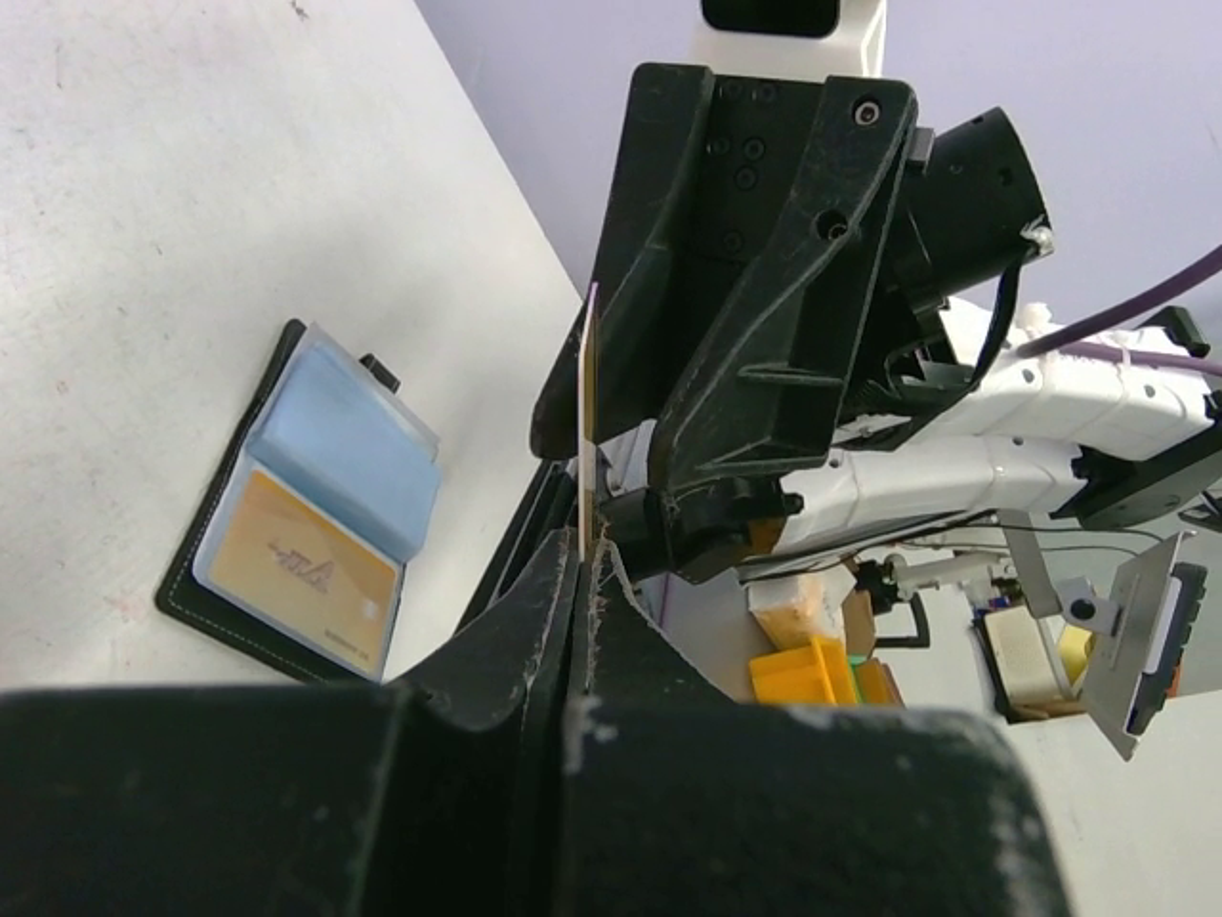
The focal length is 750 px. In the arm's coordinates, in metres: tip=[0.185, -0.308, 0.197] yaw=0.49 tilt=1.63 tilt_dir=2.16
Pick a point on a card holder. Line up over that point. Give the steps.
Card holder: pixel (337, 453)
Going straight down, the gripper lands at: (58, 750)
Offset right in the image ~ 0.035 m
Offset up in the image ~ 0.148 m
Image right, in the arm's axes = (cos(yaw), sin(yaw)) = (cos(0.49), sin(0.49)) = (0.882, 0.471)
Image up, in the arm's axes = (-sin(yaw), cos(yaw)) = (-0.471, 0.882)
Move = offset right * image right + offset up * image up = 0.035 * (0.882, 0.471) + 0.148 * (-0.471, 0.882) = (-0.039, 0.147) m
Target = tip + move = (0.185, -0.308) + (-0.039, 0.147) = (0.146, -0.161) m
Length of the move = sqrt((-0.039)**2 + 0.147**2) = 0.152 m
Lined up already (within 0.02 m)? 0.152 >= 0.02, so no
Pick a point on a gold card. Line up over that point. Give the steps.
Gold card: pixel (287, 562)
Going straight down, the gripper lands at: (58, 750)
Offset right in the image ~ 0.038 m
Offset up in the image ~ 0.092 m
Image right, in the arm's axes = (cos(yaw), sin(yaw)) = (cos(0.49), sin(0.49)) = (0.882, 0.471)
Image up, in the arm's axes = (-sin(yaw), cos(yaw)) = (-0.471, 0.882)
Move = offset right * image right + offset up * image up = 0.038 * (0.882, 0.471) + 0.092 * (-0.471, 0.882) = (-0.010, 0.099) m
Target = tip + move = (0.185, -0.308) + (-0.010, 0.099) = (0.175, -0.209) m
Length of the move = sqrt((-0.010)**2 + 0.099**2) = 0.100 m
Lined up already (within 0.02 m)? 0.100 >= 0.02, so no
